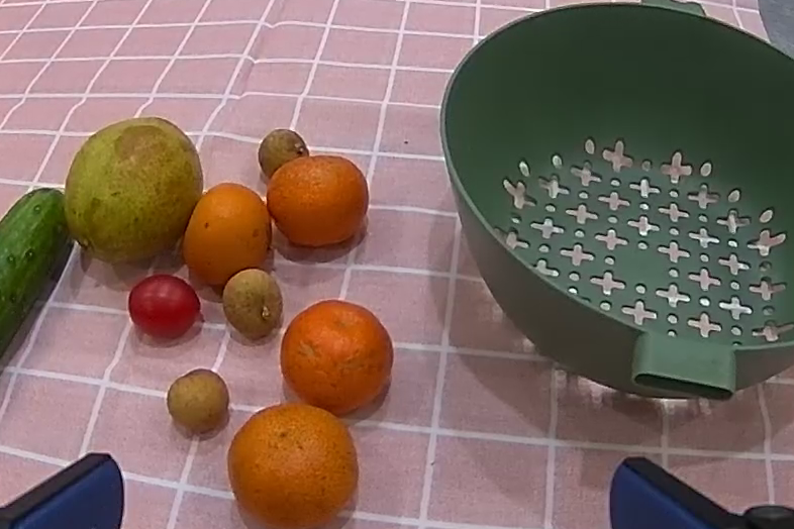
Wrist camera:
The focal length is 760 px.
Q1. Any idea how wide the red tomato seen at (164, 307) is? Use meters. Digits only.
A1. 0.031

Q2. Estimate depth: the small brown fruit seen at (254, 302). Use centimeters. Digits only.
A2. 31.0

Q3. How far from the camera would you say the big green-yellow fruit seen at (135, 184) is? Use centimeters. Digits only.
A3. 31.1

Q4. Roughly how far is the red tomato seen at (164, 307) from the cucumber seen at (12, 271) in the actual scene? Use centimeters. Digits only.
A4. 7.6

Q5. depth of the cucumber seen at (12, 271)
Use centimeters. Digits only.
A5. 31.5

